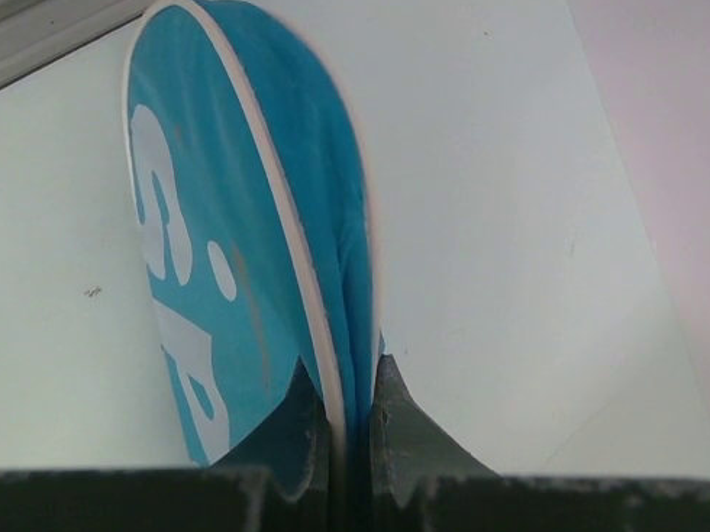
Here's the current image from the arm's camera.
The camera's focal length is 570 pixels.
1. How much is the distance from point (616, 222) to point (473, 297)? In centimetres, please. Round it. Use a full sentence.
The estimated distance from point (473, 297) to point (616, 222) is 15 cm.
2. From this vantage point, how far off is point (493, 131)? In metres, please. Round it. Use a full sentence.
Point (493, 131) sits 0.39 m from the camera.
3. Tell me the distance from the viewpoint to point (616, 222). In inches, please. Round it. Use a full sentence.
Seen from the camera, point (616, 222) lies at a depth of 18 in.
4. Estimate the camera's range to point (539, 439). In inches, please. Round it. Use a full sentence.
The depth of point (539, 439) is 18 in.
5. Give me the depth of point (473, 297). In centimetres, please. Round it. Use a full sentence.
Point (473, 297) lies at roughly 41 cm from the camera.
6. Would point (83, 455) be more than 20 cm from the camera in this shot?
yes
